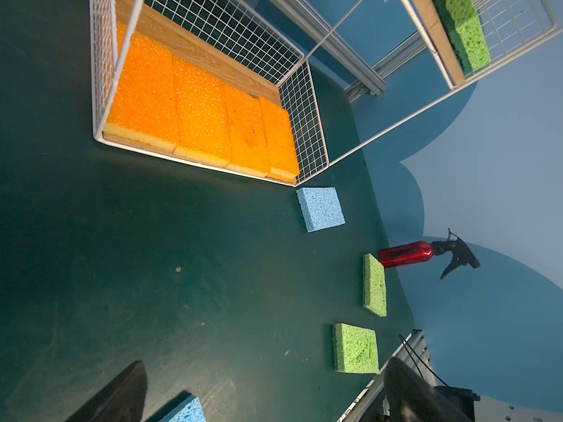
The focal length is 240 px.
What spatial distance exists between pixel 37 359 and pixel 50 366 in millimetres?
10

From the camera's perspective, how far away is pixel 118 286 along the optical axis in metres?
0.202

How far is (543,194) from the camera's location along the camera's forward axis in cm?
56.5

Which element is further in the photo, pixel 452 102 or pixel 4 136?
pixel 452 102

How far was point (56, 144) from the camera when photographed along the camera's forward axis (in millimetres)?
205

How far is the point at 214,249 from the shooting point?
11.22 inches

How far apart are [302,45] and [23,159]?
57.2 centimetres

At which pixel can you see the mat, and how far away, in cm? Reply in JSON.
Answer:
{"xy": [42, 256], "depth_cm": 17.2}

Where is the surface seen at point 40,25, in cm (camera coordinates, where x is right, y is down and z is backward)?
(-23.0, -16.5, -22.9)

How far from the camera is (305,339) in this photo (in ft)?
1.149

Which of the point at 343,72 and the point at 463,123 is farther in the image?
the point at 343,72

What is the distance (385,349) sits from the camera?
1.703 ft

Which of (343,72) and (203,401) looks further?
(343,72)

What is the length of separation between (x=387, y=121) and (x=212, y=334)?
75.5 cm

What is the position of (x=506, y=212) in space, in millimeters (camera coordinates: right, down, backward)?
(529, 7, -600)

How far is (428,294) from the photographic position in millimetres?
687

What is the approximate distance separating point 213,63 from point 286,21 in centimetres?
23.9

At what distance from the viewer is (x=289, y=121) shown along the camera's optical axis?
43.3 centimetres
